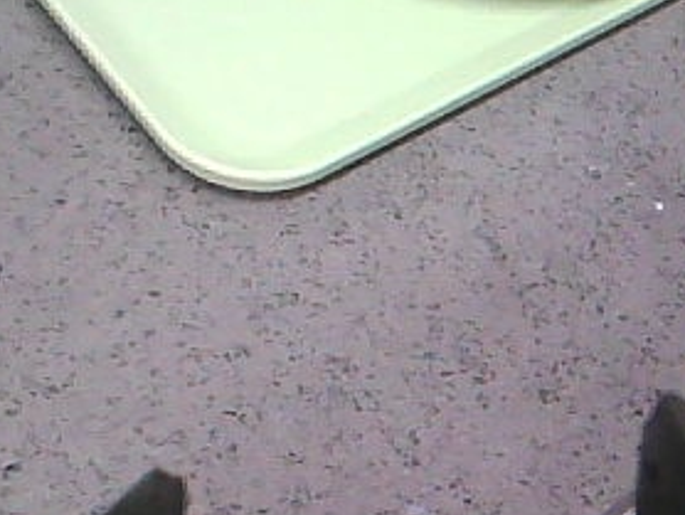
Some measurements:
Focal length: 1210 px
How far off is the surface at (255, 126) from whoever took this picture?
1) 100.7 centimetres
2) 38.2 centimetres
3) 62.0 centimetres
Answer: 2
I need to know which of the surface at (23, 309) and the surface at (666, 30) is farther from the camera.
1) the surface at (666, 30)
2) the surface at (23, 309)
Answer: 1
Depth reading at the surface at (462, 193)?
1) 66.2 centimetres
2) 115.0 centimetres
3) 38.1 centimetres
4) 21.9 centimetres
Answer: 3
